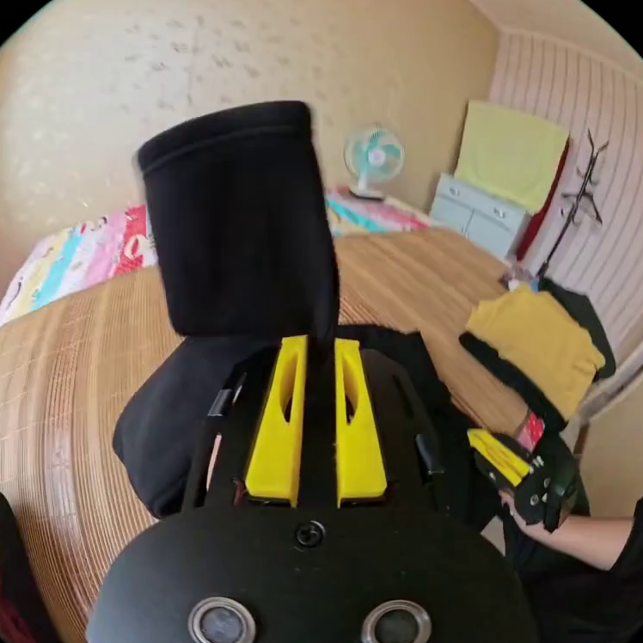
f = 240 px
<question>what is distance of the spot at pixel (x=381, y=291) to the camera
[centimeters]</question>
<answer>66.6</answer>
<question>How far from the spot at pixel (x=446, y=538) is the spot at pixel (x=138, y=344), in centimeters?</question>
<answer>55.0</answer>
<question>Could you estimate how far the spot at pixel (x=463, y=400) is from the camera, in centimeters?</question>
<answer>41.6</answer>
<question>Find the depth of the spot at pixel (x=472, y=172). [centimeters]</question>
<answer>184.5</answer>
